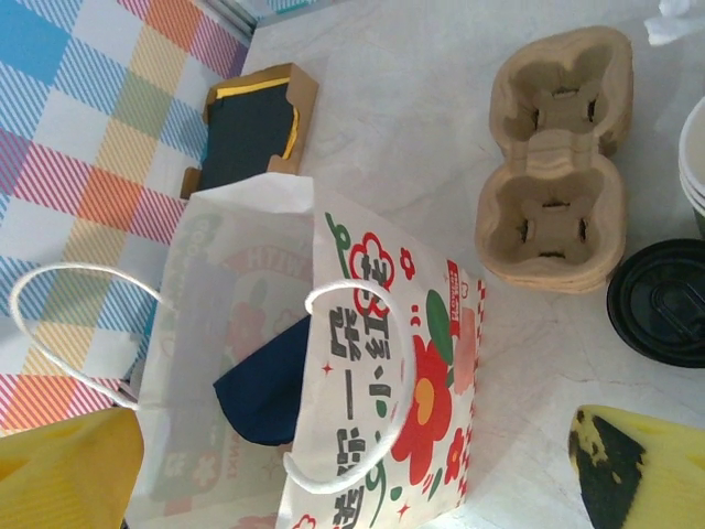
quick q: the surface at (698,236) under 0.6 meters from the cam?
Yes
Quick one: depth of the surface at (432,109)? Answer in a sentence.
It's roughly 0.525 meters from the lens.
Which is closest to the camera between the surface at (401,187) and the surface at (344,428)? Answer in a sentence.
It's the surface at (344,428).
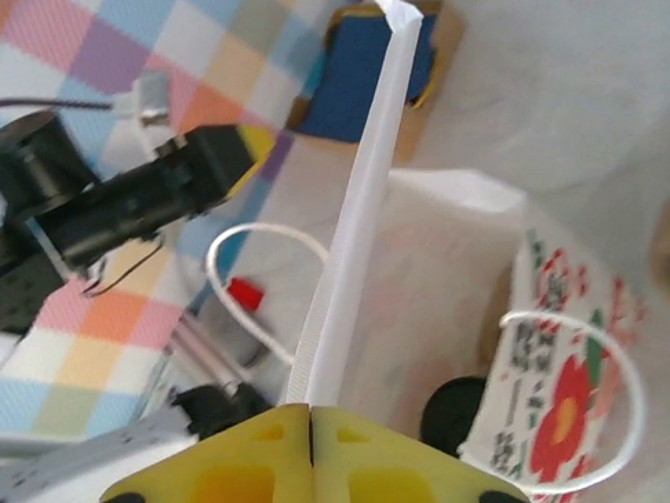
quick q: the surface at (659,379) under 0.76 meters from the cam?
Yes
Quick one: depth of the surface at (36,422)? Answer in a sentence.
It's roughly 0.822 meters from the lens.
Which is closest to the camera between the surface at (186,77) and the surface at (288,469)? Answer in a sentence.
It's the surface at (288,469).
